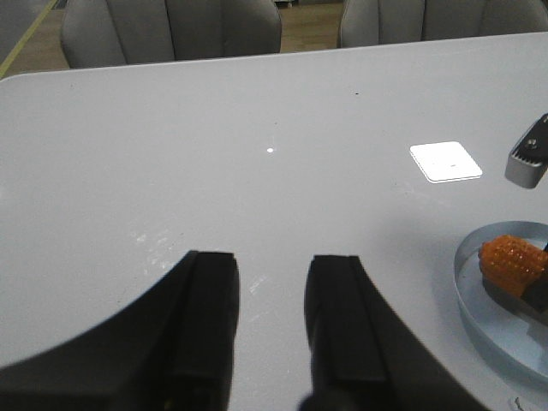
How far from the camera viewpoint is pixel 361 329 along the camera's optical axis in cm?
8.3

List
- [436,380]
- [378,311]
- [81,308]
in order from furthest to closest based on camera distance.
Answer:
[81,308]
[378,311]
[436,380]

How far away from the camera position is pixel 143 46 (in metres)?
1.012

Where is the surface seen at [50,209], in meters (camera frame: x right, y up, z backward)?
(-0.274, -0.028, -0.517)

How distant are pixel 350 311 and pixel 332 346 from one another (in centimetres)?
1.3

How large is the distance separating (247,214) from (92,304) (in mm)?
190

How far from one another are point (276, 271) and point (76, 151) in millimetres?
360

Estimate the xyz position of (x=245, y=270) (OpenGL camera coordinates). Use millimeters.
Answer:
(-31, -88, -440)

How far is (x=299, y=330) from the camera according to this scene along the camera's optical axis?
38.7cm

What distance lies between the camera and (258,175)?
1.826 feet

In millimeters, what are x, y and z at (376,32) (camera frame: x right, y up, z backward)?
(238, 360, -987)

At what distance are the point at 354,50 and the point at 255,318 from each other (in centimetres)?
62.1

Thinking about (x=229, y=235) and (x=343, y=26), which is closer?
(x=229, y=235)

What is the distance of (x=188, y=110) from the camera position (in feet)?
2.257

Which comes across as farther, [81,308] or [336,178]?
[336,178]

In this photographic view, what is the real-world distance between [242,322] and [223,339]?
331 mm

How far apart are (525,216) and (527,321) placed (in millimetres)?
149

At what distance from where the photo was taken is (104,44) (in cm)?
94.5

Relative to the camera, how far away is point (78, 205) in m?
0.522

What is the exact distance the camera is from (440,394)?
0.065 meters

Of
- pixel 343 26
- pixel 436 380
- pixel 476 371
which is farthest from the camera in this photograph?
pixel 343 26

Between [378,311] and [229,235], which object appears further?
[229,235]

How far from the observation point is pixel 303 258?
0.451 m
